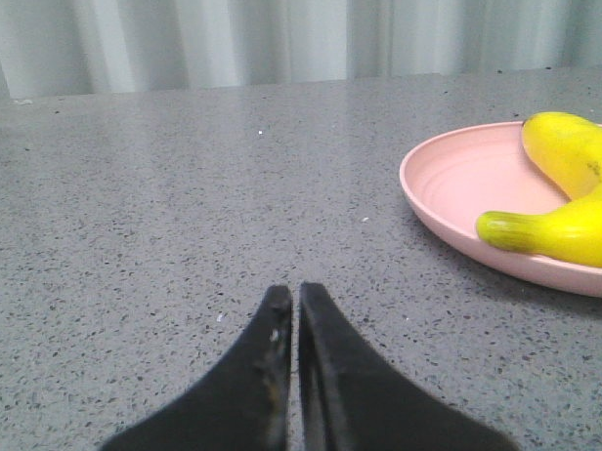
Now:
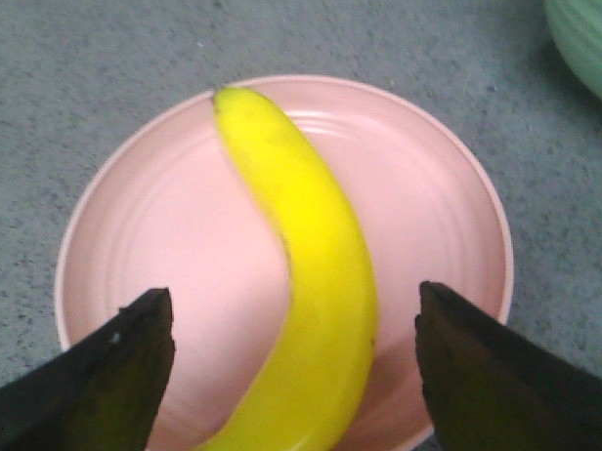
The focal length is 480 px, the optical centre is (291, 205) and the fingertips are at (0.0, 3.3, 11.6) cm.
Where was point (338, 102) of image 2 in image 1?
out of view
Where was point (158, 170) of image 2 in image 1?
[459, 158]
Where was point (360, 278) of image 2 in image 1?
out of view
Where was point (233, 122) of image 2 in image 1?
[546, 119]
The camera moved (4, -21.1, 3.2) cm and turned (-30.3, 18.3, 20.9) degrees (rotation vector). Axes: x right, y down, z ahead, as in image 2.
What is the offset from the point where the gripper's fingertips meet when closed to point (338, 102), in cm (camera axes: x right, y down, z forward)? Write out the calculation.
In image 1: out of view, so can't triangulate
Estimated depth ≈ 27.2 cm
Right of the camera = (x - centre x) × depth / focal length = (338 - 291) × 27.2 / 480 = 2.7 cm
Down from the camera = (y - centre y) × depth / focal length = (102 - 205) × 27.2 / 480 = -5.8 cm
From the fingertips = (right, down, depth) - fingertips = (2.7, -5.8, 27.2) - (0.0, 3.3, 11.6) = (2.7, -9.1, 15.6) cm
If I closed now, would that point be between the fingertips? no
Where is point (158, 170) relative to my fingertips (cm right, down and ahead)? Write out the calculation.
In image 1: (459, 158)
Lens distortion: small
With the camera's turn undone = (459, 158) rotated by (30.3, -18.3, -20.9) degrees = (234, -170)
Disparity in y = -170 - 170 = -340 px
Pixels from centre = -170 - 205 = -375 px
Depth = (focal length × move down - pixels from centre × move ahead) / disparity = (480 × (-21.1) - (-375) × 3.2) / (-340) = (-10128 - (-1200)) / (-340) = -8928 / (-340) = 26.3 cm
Right of the camera = (x - centre x) × depth / focal length = (158 - 291) × 26.3 / 480 = -7.3 cm
Down from the camera = (y - centre y) × depth / focal length = (170 - 205) × 26.3 / 480 = -1.9 cm
From the fingertips = (right, down, depth) - fingertips = (-7.3, -1.9, 26.3) - (0.0, 3.3, 11.6) = (-7.3, -5.2, 14.7) cm
If I closed now, would that point be between the fingertips? no
